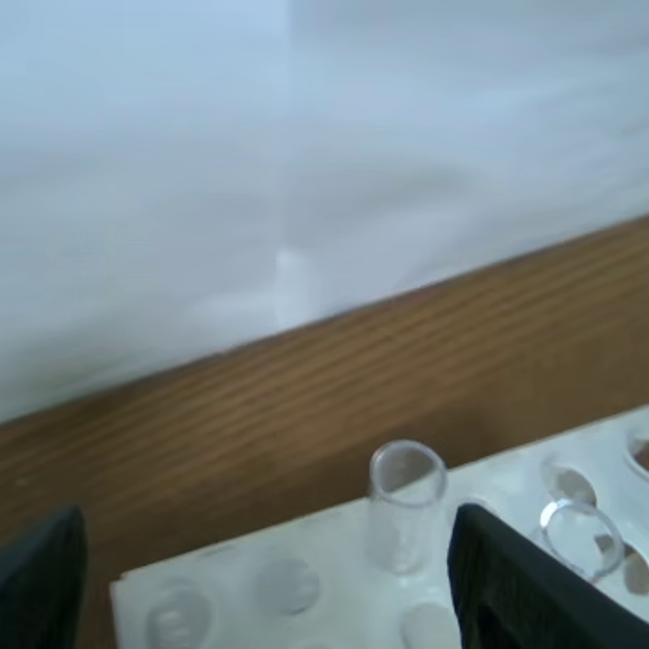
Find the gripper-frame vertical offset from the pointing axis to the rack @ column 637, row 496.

down by 4.5 centimetres

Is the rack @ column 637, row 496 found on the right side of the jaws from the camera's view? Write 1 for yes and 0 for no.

1

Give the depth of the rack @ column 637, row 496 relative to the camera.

approximately 16.9 centimetres

